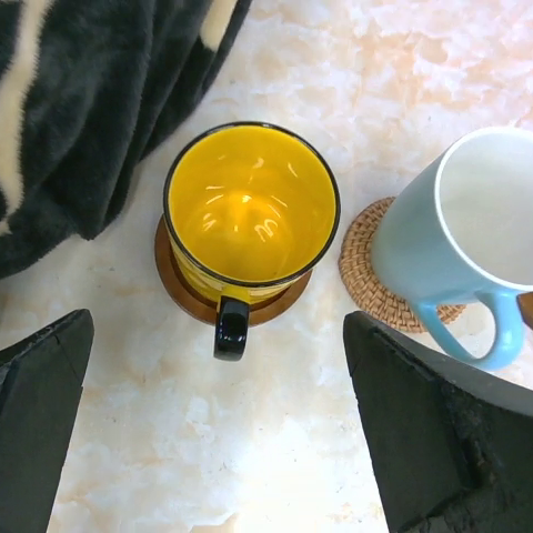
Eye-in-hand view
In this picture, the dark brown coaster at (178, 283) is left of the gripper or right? left
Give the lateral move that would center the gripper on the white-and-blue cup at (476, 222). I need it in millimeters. 158 to the right
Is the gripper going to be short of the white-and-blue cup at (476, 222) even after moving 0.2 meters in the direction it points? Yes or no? no
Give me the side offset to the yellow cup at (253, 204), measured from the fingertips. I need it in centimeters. 2.3 to the right
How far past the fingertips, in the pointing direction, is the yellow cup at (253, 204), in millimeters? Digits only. 141
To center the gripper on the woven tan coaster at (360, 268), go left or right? right
